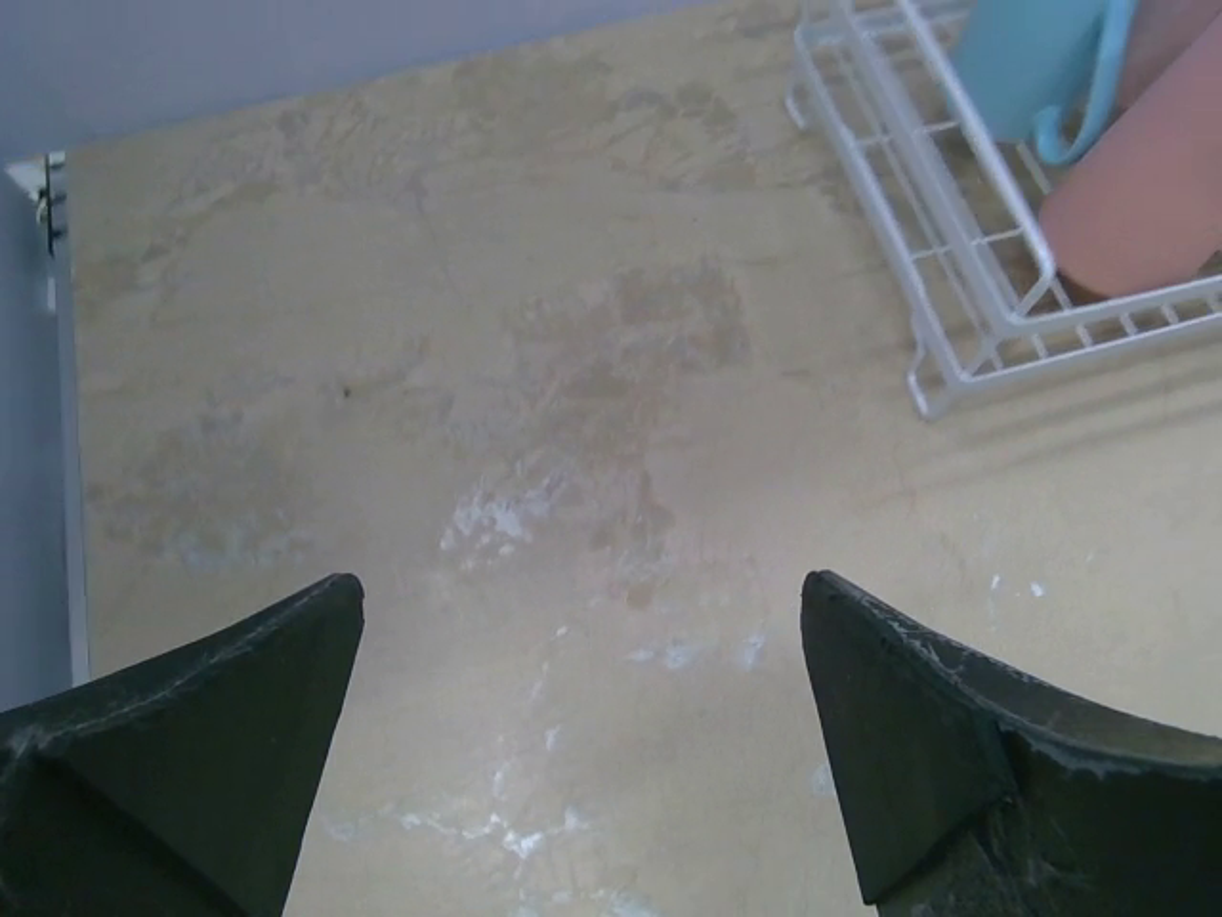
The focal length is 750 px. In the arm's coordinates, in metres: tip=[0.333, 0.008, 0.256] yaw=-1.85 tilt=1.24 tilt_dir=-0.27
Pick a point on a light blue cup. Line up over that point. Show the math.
Light blue cup: pixel (1033, 58)
Spot straight below the gripper: (612, 709)
Offset right in the image ~ 0.228 m
Offset up in the image ~ 0.319 m
Image right, in the arm's axes = (cos(yaw), sin(yaw)) = (cos(-1.85), sin(-1.85)) = (-0.276, -0.961)
Image up, in the arm's axes = (-sin(yaw), cos(yaw)) = (0.961, -0.276)
Move = offset right * image right + offset up * image up = 0.228 * (-0.276, -0.961) + 0.319 * (0.961, -0.276) = (0.244, -0.307) m
Goal = tip + move = (0.333, 0.008) + (0.244, -0.307) = (0.577, -0.299) m
Distance to move = sqrt(0.244**2 + (-0.307)**2) = 0.392 m
Lined up before moving (within 0.02 m)? 0.392 >= 0.02, so no
